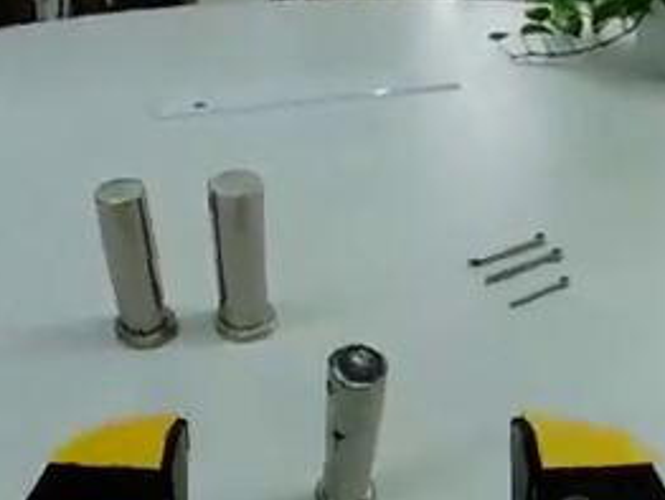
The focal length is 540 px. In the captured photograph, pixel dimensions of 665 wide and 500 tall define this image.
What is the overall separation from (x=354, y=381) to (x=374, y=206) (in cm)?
19.9

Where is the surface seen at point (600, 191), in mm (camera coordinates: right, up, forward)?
(182, 36, 333)

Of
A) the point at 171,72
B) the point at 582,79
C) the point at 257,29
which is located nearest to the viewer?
the point at 171,72

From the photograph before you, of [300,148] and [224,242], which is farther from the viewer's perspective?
[300,148]

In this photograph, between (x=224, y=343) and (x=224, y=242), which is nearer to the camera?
(x=224, y=242)

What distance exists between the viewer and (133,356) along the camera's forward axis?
19.9 centimetres

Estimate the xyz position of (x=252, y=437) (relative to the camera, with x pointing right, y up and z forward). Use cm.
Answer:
(-2.7, -6.4, 17.3)

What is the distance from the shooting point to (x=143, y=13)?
0.84 m

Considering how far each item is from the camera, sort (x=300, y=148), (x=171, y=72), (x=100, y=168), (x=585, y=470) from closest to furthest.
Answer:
1. (x=585, y=470)
2. (x=100, y=168)
3. (x=300, y=148)
4. (x=171, y=72)

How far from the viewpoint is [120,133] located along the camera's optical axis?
383 mm

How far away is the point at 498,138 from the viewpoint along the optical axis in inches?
15.81

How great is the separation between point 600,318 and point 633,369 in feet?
0.11

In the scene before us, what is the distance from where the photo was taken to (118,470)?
0.09m

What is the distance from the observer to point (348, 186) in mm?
323

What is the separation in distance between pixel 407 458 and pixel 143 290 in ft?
0.37

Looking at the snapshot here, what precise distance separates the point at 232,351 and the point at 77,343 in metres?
0.07

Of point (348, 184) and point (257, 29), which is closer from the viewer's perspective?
point (348, 184)

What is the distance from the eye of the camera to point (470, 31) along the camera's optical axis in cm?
78.0

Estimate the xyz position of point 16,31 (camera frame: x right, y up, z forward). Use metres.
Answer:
(-0.554, 0.362, 0.760)

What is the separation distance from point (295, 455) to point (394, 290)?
3.85 inches

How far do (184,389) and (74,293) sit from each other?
0.08 meters

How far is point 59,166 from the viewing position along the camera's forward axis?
0.33 m

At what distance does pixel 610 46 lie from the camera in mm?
792
